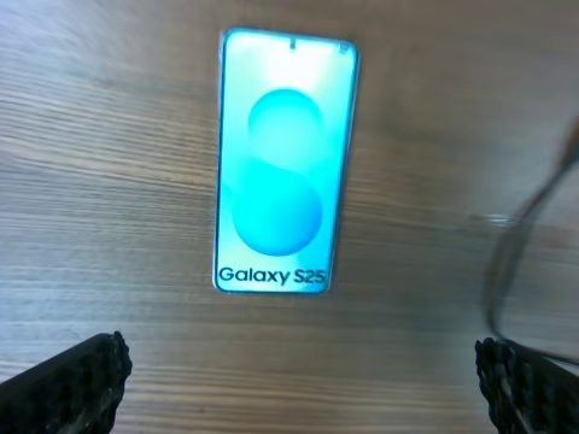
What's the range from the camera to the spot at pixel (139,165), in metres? 0.215
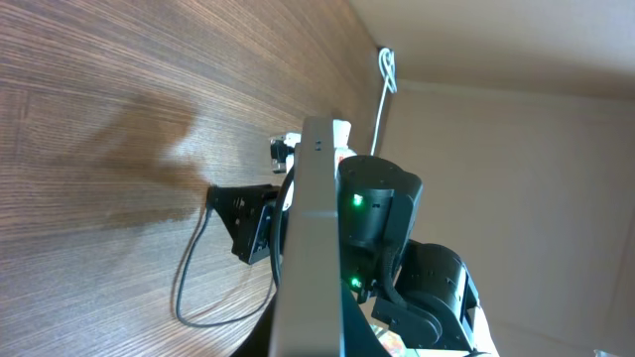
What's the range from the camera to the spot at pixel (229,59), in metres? 0.363
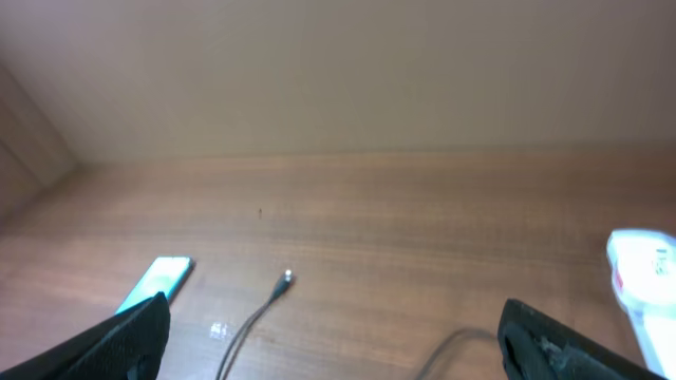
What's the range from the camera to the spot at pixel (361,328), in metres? 0.368
